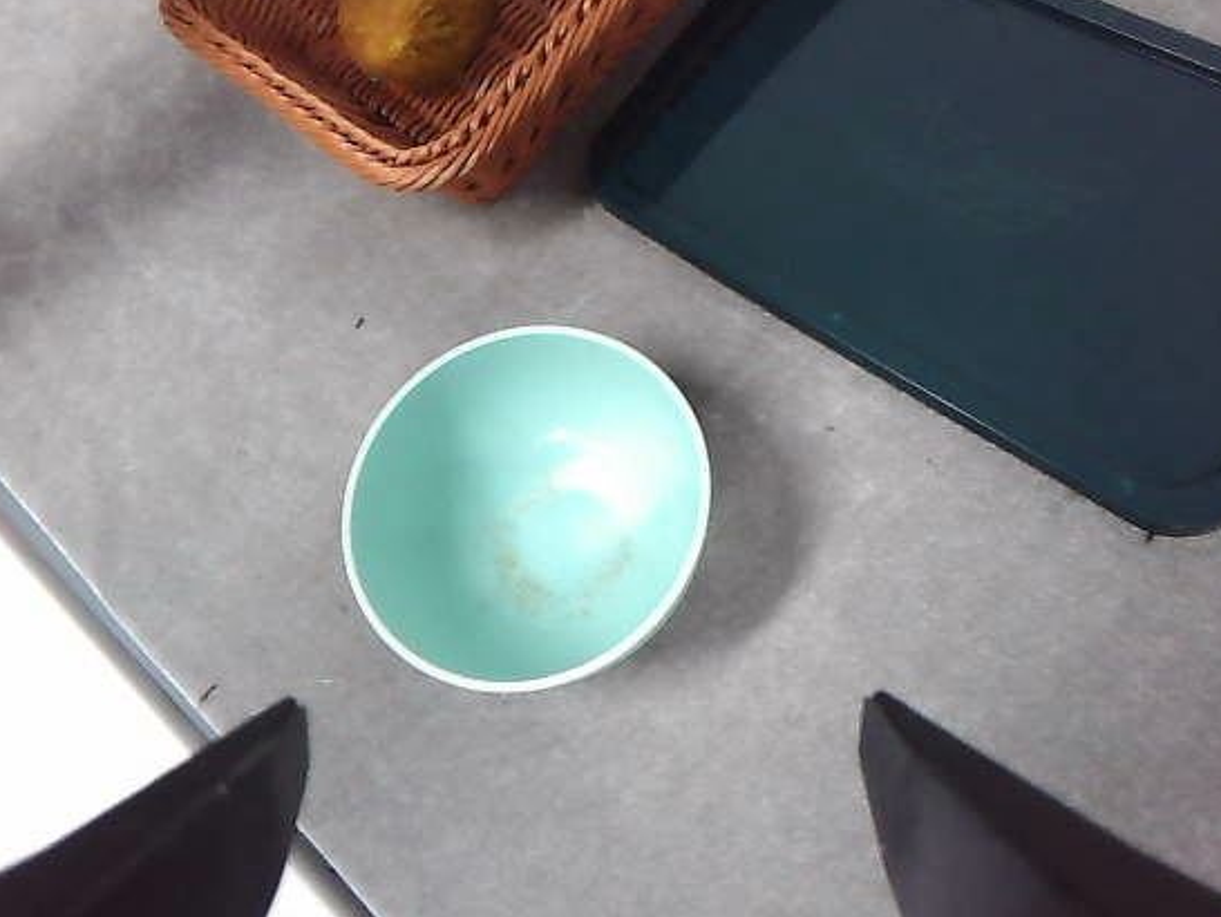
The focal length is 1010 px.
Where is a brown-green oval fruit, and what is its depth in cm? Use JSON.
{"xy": [419, 12], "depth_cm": 40.9}
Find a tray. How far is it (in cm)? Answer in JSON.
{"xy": [969, 200], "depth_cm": 36.2}
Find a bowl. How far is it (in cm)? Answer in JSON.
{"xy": [528, 508], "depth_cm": 37.0}
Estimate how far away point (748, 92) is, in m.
0.403
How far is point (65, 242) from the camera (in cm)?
48.1
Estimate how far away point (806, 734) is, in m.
0.321
